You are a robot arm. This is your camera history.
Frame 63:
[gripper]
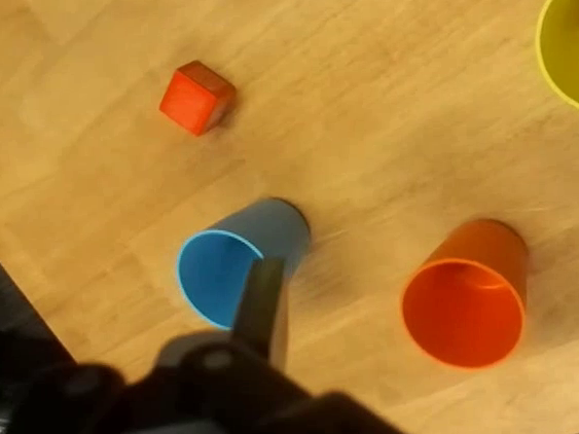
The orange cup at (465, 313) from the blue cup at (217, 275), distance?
It comes to 0.178 m.

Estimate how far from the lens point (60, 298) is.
Estimated at 0.713 m.

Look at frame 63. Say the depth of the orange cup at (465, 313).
About 0.499 m.

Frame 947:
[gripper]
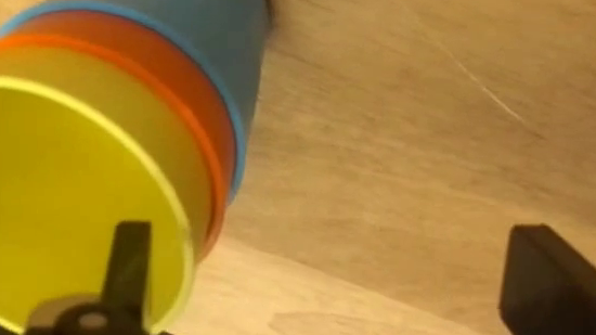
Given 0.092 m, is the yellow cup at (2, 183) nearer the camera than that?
No.

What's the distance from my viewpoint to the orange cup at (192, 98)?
Maybe 0.182 m.

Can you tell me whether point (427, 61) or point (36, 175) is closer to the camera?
Point (36, 175) is in front.

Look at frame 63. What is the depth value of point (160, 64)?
It's about 0.565 m away.

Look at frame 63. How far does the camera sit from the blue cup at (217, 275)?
Looks like 0.550 m.

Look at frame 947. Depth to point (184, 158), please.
Depth: 0.174 m.

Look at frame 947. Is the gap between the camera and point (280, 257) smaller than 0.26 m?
No.

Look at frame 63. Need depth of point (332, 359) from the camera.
Roughly 0.610 m from the viewpoint.

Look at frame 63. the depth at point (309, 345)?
It's 0.614 m away.

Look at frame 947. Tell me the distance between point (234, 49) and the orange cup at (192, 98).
Roughly 0.038 m.

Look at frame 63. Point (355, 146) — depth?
Roughly 0.525 m from the viewpoint.

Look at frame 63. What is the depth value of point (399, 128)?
0.506 m, roughly.

